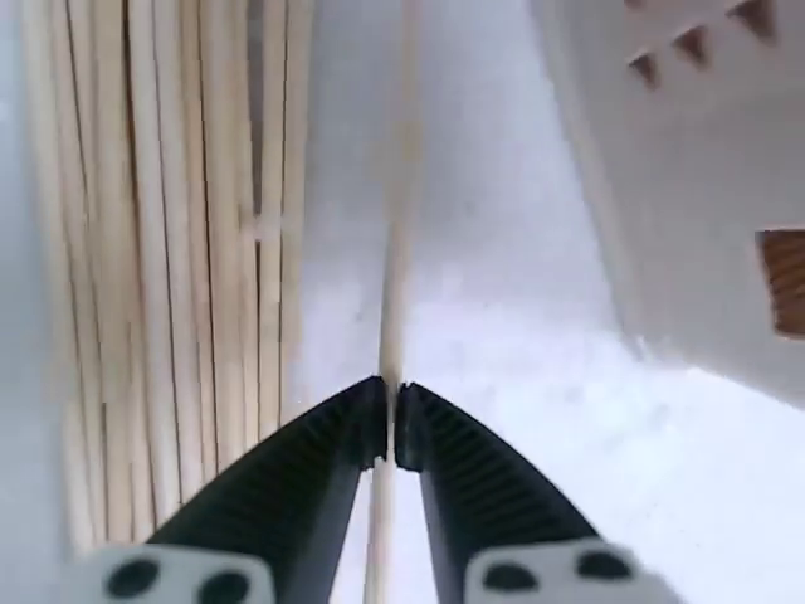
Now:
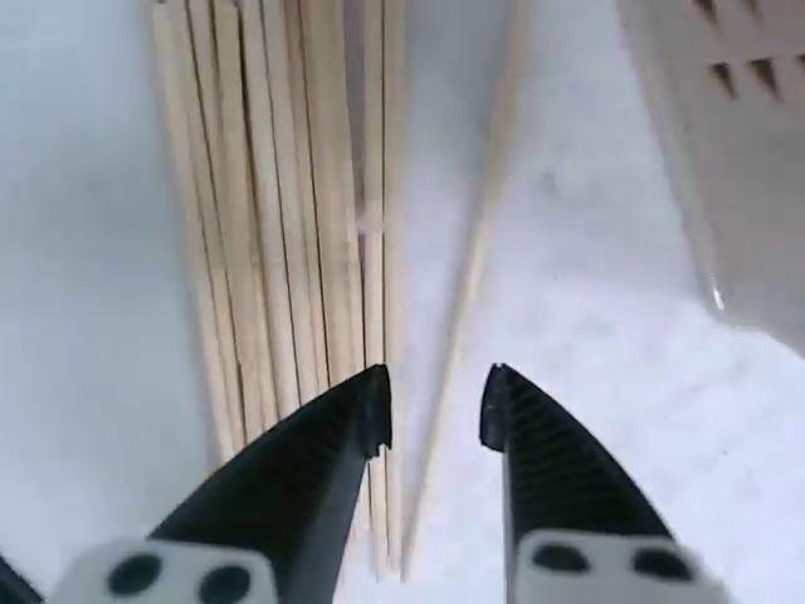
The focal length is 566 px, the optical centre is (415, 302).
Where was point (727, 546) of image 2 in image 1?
out of view
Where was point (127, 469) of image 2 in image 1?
out of view
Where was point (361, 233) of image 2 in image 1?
[257, 241]
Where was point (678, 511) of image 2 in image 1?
hidden
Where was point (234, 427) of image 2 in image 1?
[89, 490]
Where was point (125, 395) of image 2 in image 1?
out of view
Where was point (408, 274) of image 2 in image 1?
[317, 294]
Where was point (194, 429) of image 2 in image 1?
[35, 495]
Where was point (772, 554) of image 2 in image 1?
out of view
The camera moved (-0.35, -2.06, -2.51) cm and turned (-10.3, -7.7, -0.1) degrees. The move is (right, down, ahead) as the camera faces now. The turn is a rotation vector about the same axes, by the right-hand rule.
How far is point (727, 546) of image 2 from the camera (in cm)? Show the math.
In image 1: out of view, so can't triangulate
Depth by eye ≈ 21.4 cm
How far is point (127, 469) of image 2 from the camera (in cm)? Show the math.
In image 1: out of view, so can't triangulate
Depth by eye ≈ 19.4 cm
